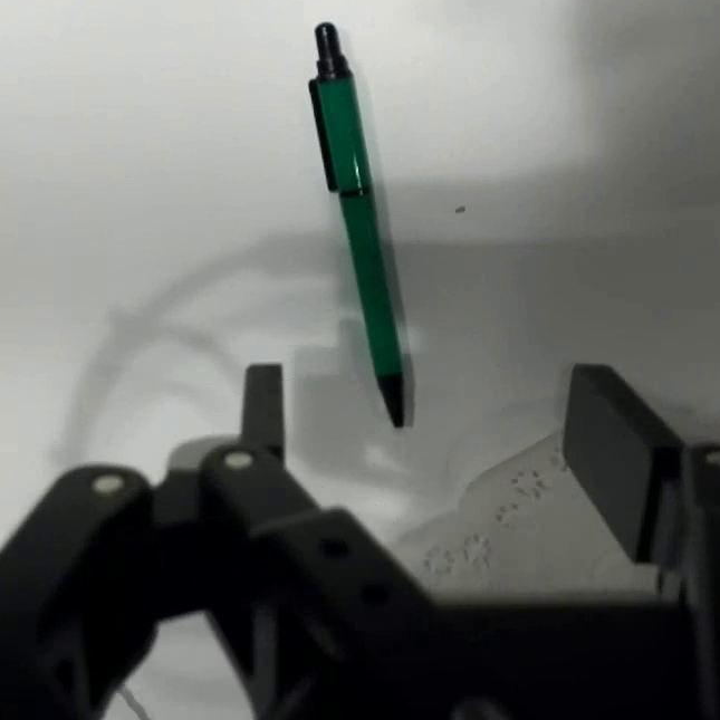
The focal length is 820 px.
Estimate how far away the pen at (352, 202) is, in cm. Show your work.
True size ≈ 13.8 cm
Endpoints: (320, 24), (394, 426)
Size in the image = √((394 − 320)² + (426 − 24)²) = 409 px
Depth = focal length × true size ÷ size in the image = 820 × 13.8 ÷ 409 = 27.7 cm
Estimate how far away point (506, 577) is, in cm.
30.7
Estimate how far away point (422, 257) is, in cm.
27.6
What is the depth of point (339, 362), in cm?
29.3
